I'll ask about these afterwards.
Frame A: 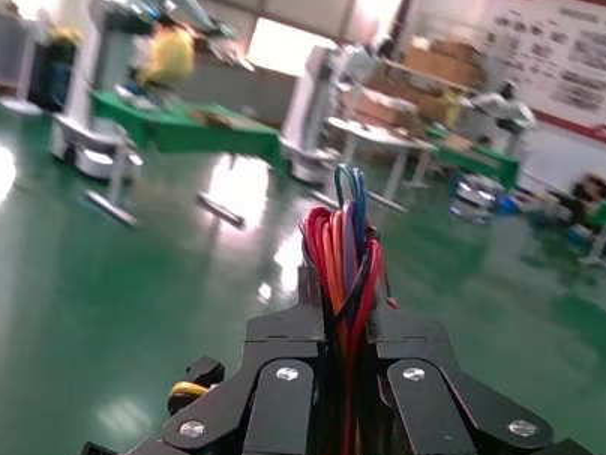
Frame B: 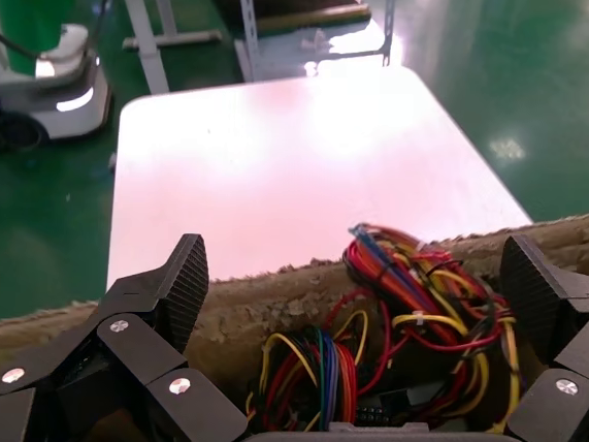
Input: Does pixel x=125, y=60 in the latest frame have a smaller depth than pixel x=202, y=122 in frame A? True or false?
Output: true
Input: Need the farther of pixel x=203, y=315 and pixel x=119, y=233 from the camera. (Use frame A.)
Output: pixel x=119, y=233
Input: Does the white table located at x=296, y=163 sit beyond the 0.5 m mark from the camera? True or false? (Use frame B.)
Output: true
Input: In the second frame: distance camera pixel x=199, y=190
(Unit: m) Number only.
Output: 0.7
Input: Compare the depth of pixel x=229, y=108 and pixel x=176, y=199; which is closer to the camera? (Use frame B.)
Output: pixel x=176, y=199
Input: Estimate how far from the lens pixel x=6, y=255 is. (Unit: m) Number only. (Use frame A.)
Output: 2.9
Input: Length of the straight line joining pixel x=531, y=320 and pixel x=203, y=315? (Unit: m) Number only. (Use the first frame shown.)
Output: 2.2
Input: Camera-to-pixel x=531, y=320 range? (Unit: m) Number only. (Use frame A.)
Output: 4.1
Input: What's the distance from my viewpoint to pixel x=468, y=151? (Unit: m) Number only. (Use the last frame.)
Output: 0.7
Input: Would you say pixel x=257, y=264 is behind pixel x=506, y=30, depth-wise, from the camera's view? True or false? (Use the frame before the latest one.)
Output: false
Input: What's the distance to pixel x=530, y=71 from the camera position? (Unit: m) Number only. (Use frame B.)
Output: 2.1
